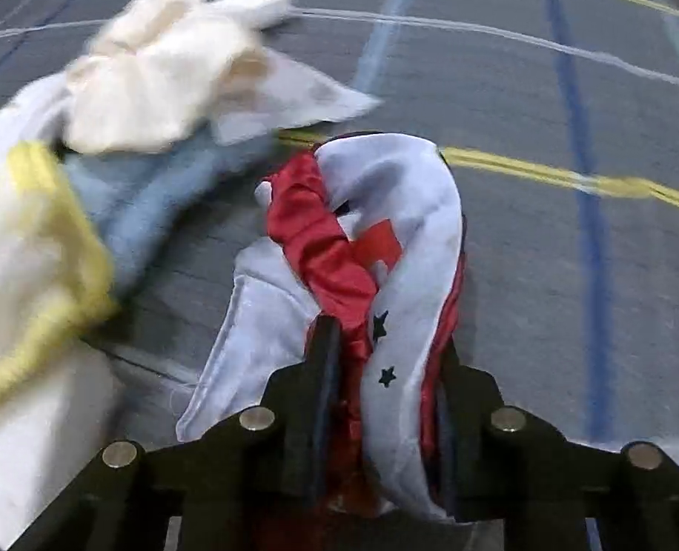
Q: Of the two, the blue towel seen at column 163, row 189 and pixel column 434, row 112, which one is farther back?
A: Pixel column 434, row 112.
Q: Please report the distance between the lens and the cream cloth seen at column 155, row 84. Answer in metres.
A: About 0.128 m.
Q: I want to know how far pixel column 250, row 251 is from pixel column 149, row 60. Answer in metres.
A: About 0.071 m.
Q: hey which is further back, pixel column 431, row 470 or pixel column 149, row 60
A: Pixel column 149, row 60.
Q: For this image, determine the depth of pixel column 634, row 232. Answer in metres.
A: About 0.152 m.
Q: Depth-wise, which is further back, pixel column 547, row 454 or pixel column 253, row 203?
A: Pixel column 253, row 203.
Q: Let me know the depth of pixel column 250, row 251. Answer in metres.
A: About 0.138 m.
